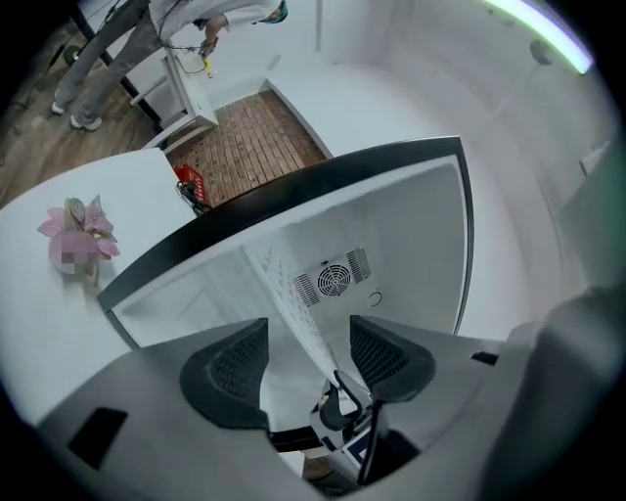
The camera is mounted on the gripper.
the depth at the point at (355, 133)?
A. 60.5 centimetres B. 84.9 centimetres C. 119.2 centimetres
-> B.
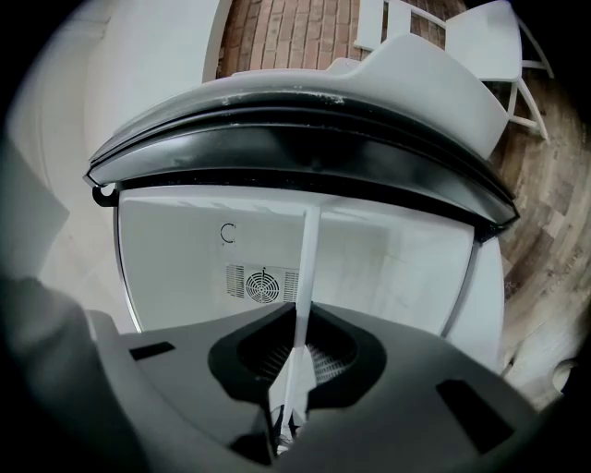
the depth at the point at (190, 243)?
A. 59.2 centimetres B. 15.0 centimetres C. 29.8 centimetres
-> C.
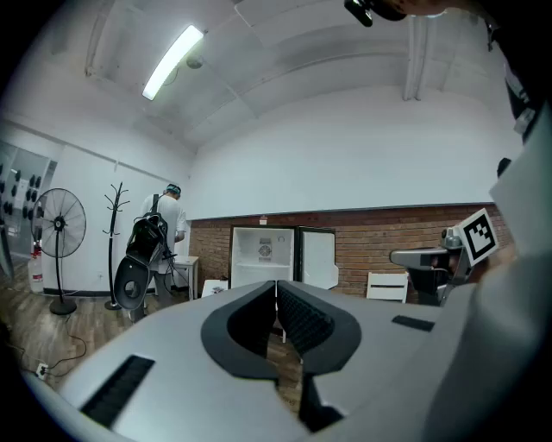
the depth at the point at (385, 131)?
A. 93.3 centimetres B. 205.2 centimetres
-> A.
